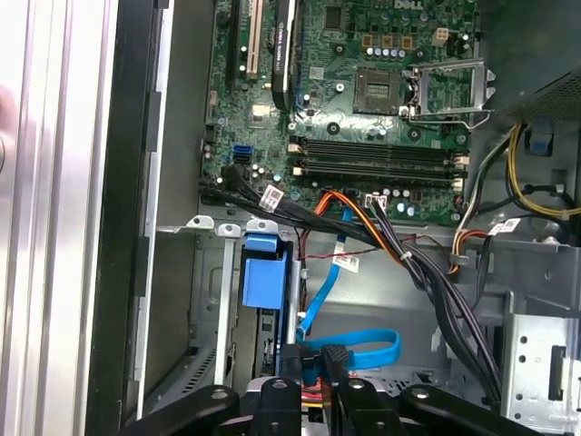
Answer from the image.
**Question:** what is distance of point x=161, y=373 to the camera
(in cm) Round it.
**Answer:** 26

**Question:** From the camera, how far is point x=261, y=312 (cm)? Round it.
**Answer:** 20

**Question:** What's the depth of point x=392, y=411 in this frame (cm)? Round it.
**Answer:** 9

**Question:** Can you tell if point x=350, y=105 is more than 25 cm away from the camera? Yes or no?
**Answer:** yes

**Question:** Compute the norm of the vector from point x=161, y=373 to point x=130, y=121. (in cm) Round it.
**Answer:** 18

